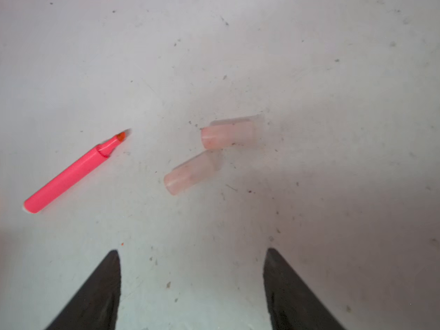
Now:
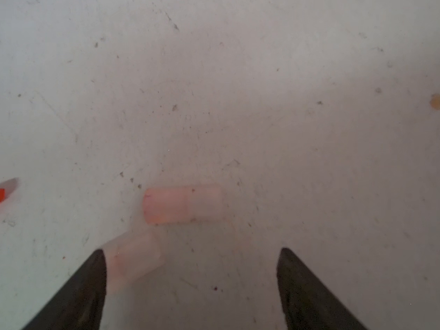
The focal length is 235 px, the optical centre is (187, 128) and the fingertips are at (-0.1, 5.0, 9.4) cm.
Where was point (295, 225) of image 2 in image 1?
[312, 149]
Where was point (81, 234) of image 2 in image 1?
[166, 158]
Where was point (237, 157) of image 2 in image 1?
[269, 105]
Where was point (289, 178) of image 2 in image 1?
[308, 117]
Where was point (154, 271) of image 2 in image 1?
[209, 179]
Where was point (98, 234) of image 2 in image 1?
[176, 158]
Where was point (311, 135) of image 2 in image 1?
[328, 85]
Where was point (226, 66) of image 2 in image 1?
[262, 44]
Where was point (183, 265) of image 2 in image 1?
[228, 176]
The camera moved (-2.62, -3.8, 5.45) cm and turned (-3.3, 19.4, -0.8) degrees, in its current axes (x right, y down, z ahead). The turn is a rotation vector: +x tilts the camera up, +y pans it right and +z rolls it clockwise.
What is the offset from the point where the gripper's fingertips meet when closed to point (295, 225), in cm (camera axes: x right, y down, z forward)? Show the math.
In image 1: (312, 149)
Lens distortion: small
Without the rotation = (312, 149) rotated by (3.3, -19.4, 0.8) degrees = (222, 135)
Shift in y = 135 - 225 = -90 px
Pixels from centre = 135 - 128 = 7 px
Depth = (focal length * move down - pixels from centre * move ahead) / shift = (235 * (-3.8) - 7 * 5.45) / (-90) = (-893 - 38.15) / (-90) = -931.15 / (-90) = 10.3 cm
Right of the camera ≈ 4.8 cm
Down from the camera ≈ 4.0 cm
From the fingertips = (right, down, depth) - fingertips = (4.8, 4.0, 10.3) - (-0.1, 5.0, 9.4) = (4.9, -1.0, 0.9) cm
Between the fingers? maybe
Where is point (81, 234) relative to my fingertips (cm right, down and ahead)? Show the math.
In image 1: (166, 158)
Lens distortion: small
Without the rotation = (166, 158) rotated by (3.3, -19.4, 0.8) degrees = (80, 145)
Shift in y = 145 - 234 = -89 px
Pixels from centre = 145 - 128 = 17 px
Depth = (focal length * move down - pixels from centre * move ahead) / shift = (235 * (-3.8) - 17 * 5.45) / (-89) = (-893 - 92.65) / (-89) = -985.65 / (-89) = 11.1 cm
Right of the camera ≈ -5.0 cm
Down from the camera ≈ 4.7 cm
From the fingertips = (right, down, depth) - fingertips = (-5.0, 4.7, 11.1) - (-0.1, 5.0, 9.4) = (-4.9, -0.3, 1.7) cm
Between the fingers? no
